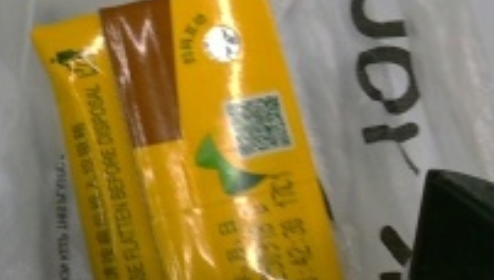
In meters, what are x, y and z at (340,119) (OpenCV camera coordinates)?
(0.033, -0.007, 0.202)

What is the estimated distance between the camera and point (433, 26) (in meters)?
0.160

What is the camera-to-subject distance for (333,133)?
201 mm

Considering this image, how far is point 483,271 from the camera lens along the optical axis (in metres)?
0.084

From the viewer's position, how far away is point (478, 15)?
23.0cm

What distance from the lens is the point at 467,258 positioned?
0.285 feet

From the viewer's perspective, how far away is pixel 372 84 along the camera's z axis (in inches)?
8.03

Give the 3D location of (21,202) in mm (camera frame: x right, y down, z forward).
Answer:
(-78, 21, 175)

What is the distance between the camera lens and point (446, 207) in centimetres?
9.1

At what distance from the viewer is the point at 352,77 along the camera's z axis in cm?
20.6

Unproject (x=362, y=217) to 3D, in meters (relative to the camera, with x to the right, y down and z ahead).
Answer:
(0.039, 0.027, 0.189)

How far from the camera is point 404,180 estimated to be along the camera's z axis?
18.8cm
